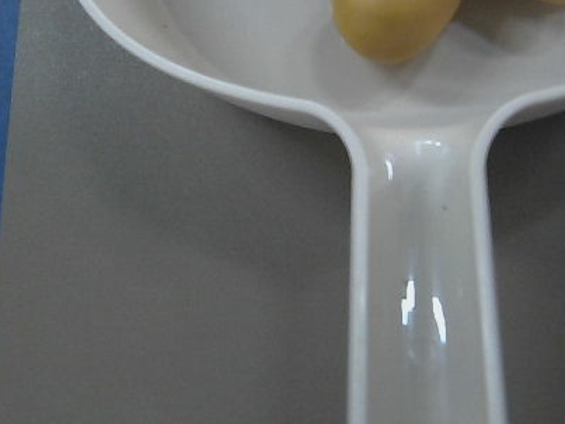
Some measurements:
**Question:** From this vantage point, how far off is the point at x=526, y=287? Measure in meters. Format: JSON
**Answer:** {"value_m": 0.201}

**Question:** What's the depth to the point at x=389, y=61? Measure in meters. Format: JSON
**Answer:** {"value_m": 0.205}

**Question:** Estimate the distance between the camera and the point at x=471, y=73. Measure in meters. Format: JSON
**Answer:** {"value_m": 0.210}

